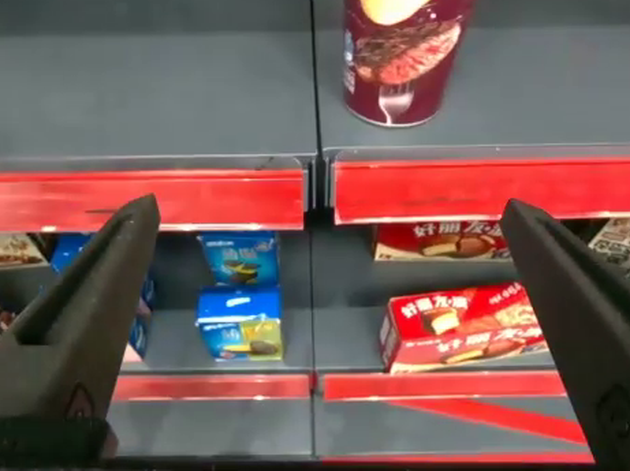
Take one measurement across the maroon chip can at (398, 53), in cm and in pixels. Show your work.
Actual size: about 6.2 cm
Edge pixels: (345, 53), (455, 53)
Size in the image = 455 - 345 = 110 px
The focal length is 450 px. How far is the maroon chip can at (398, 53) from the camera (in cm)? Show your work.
Depth = focal length * actual size / size in the image = 450 * 6.2 / 110 = 25.4 cm
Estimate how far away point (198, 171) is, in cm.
26.9
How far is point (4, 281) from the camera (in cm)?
62.1
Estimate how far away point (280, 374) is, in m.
0.563
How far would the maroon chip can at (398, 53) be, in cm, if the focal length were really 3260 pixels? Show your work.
Depth = focal length * actual size / size in the image = 3260 * 6.2 / 110 = 183.7 cm
